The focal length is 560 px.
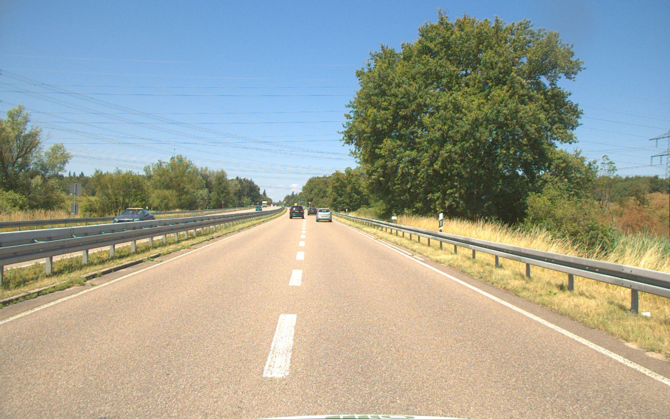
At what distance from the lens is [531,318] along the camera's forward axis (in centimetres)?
798

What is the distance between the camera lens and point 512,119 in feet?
115

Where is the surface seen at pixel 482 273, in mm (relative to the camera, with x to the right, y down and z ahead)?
(3237, 1451, 12818)

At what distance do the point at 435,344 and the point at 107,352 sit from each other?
3586 millimetres

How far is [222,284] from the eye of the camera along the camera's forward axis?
11231 millimetres

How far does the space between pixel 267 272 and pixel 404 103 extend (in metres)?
28.8

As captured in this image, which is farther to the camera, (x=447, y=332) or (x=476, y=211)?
(x=476, y=211)

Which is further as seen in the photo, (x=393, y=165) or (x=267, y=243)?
(x=393, y=165)

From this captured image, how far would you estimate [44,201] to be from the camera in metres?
69.9

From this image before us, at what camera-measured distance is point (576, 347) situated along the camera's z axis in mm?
6343

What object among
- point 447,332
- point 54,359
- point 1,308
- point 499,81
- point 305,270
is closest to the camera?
point 54,359

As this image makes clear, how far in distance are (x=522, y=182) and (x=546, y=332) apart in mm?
35796

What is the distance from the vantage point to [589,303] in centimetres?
865

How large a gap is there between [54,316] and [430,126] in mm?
33800

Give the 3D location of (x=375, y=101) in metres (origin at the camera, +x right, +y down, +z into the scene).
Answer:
(2.70, -7.68, 43.28)

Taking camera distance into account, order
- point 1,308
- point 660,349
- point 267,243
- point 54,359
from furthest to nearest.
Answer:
point 267,243 → point 1,308 → point 660,349 → point 54,359

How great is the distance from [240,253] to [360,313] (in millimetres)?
11298

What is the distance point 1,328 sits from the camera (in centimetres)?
713

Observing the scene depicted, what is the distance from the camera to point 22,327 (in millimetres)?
7047

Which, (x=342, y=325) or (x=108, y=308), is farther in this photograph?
(x=108, y=308)

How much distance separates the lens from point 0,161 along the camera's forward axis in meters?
57.7

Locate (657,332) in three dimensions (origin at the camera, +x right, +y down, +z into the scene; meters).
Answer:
(3.83, 1.45, 6.79)

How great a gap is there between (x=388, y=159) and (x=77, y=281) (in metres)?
31.8
